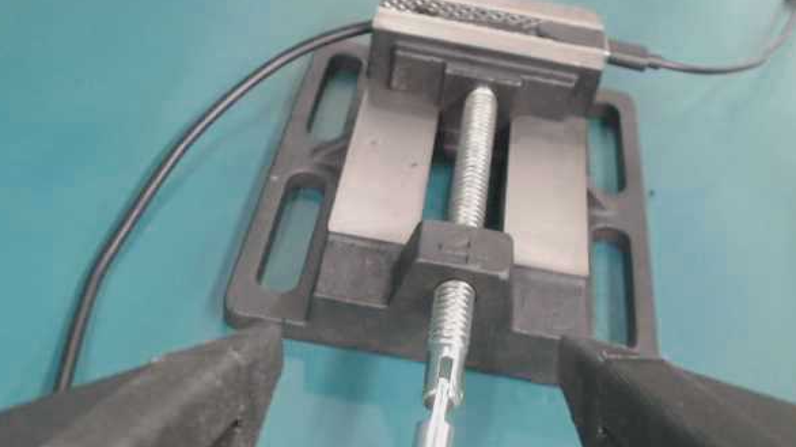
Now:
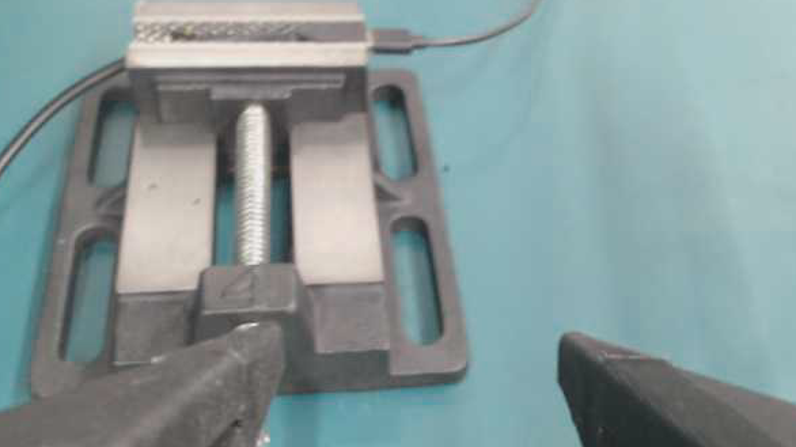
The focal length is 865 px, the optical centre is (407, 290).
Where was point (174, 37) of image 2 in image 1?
[418, 11]
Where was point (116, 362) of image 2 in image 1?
[316, 293]
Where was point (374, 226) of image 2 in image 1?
[583, 225]
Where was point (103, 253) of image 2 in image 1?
[309, 199]
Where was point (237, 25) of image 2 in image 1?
[480, 11]
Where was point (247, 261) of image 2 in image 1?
[464, 224]
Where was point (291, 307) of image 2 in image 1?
[503, 274]
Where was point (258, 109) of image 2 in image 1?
[489, 91]
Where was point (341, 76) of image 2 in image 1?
[574, 77]
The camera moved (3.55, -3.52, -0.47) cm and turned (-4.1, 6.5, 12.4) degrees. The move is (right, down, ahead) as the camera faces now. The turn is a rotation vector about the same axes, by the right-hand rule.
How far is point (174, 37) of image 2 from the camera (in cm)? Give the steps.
In image 1: (418, 11)
Lens distortion: small
Corrected for the turn = (418, 11) rotated by (4.1, -6.5, -12.4) degrees = (250, -46)
Disparity in y = -46 - 37 = -83 px
Pixels from centre = -46 - 290 = -336 px
Depth = (focal length · move down - pixels from centre · move ahead) / disparity = (865 · (-3.52) - (-336) · (-0.47)) / (-83) = (-3044.8 - 157.92) / (-83) = -3202.72 / (-83) = 38.6 cm
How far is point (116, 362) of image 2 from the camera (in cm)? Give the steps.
In image 1: (316, 293)
Lens distortion: small
Corrected for the turn = (316, 293) rotated by (4.1, -6.5, -12.4) degrees = (212, 262)
Disparity in y = 262 - 362 = -100 px
Pixels from centre = 262 - 290 = -28 px
Depth = (focal length · move down - pixels from centre · move ahead) / disparity = (865 · (-3.52) - (-28) · (-0.47)) / (-100) = (-3044.8 - 13.16) / (-100) = -3057.96 / (-100) = 30.6 cm
